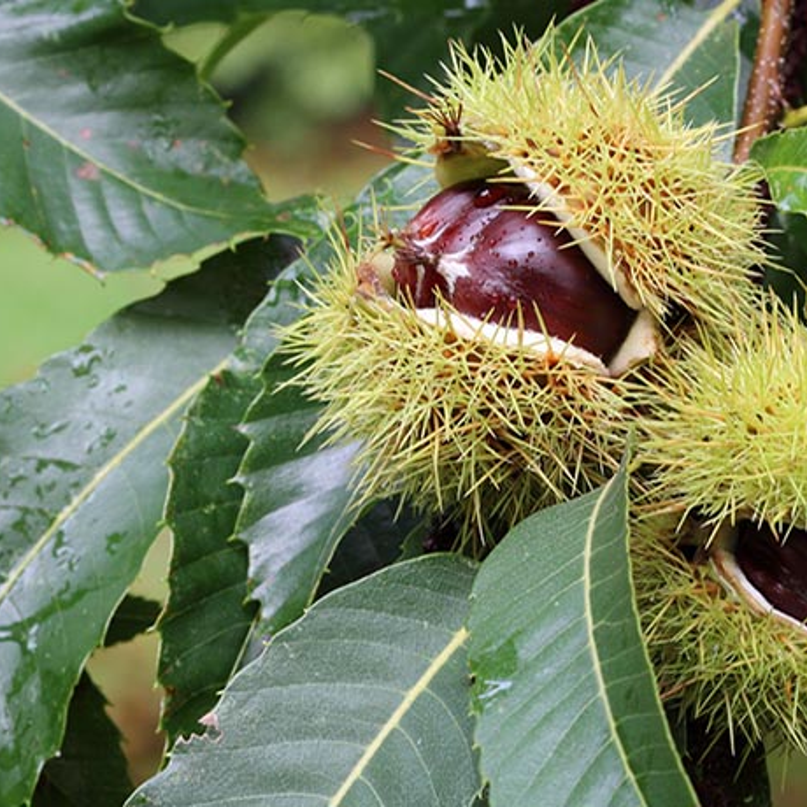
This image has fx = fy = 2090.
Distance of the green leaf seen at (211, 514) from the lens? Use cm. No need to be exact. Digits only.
33

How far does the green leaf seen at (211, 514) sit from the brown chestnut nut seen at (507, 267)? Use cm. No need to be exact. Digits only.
7

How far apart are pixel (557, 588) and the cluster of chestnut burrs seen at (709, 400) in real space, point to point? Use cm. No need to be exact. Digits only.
3

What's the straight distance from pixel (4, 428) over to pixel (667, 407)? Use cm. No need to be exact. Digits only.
13

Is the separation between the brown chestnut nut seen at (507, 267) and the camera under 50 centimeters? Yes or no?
Yes

